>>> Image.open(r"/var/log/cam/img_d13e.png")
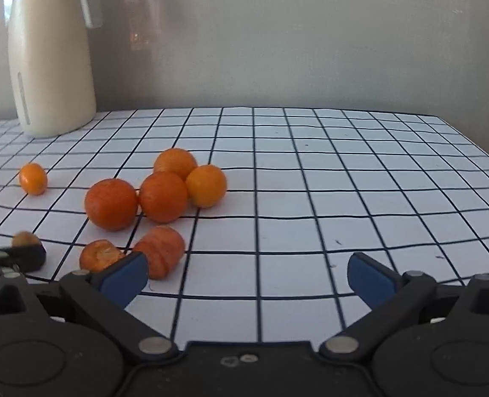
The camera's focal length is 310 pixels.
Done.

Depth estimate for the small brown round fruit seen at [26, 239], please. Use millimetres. 186 mm
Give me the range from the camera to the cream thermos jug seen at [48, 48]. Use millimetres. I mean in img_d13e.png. 336 mm
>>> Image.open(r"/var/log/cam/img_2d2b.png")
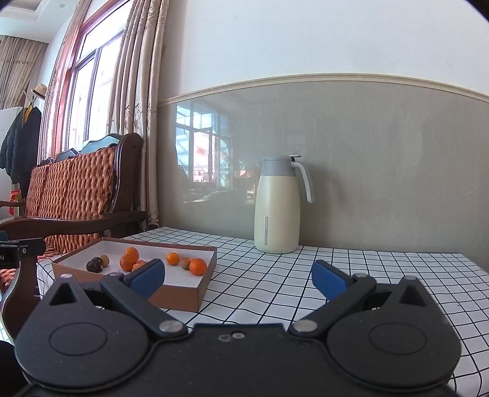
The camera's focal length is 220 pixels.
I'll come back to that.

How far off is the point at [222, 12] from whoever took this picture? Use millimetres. 780 mm
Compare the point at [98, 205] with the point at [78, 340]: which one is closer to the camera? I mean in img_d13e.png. The point at [78, 340]
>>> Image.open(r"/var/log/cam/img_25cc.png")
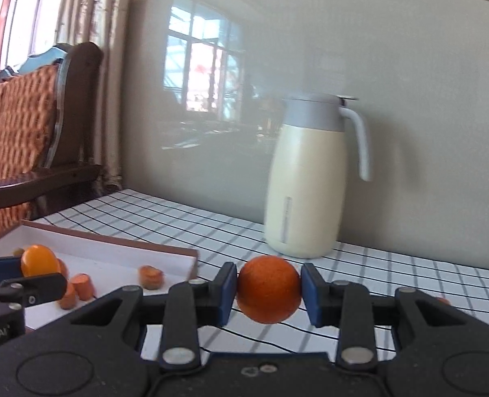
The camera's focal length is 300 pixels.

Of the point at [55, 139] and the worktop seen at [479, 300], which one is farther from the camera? The point at [55, 139]
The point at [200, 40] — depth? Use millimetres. 649 mm
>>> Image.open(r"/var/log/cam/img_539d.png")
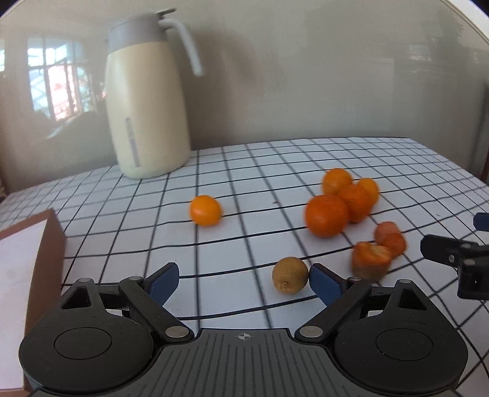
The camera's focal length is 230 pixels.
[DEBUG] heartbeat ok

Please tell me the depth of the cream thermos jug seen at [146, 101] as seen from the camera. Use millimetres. 282 mm
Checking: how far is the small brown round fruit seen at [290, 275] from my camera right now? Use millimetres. 139 mm
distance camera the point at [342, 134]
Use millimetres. 503 mm
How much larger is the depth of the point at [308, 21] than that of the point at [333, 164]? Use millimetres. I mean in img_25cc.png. 74 mm
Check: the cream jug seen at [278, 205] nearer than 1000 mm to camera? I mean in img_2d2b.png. Yes
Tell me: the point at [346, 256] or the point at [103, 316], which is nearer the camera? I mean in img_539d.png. The point at [103, 316]
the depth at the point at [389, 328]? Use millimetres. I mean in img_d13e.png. 62 mm
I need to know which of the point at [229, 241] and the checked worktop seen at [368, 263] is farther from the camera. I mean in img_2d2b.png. The point at [229, 241]
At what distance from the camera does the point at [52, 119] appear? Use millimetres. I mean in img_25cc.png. 663 mm
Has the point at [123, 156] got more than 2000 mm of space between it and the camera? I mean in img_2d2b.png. No
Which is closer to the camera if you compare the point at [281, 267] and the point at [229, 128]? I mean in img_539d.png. The point at [281, 267]
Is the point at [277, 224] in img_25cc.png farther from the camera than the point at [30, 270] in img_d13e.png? Yes
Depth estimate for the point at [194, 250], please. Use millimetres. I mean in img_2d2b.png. 538 mm
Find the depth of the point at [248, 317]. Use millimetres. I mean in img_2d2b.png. 326 mm
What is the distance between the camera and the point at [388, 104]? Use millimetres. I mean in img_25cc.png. 509 mm
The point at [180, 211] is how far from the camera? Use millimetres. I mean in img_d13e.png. 236 mm
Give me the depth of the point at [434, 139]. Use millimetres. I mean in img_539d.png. 546 mm
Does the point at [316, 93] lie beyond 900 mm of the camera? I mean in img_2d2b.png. No
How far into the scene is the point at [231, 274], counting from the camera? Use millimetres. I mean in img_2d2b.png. 490 mm
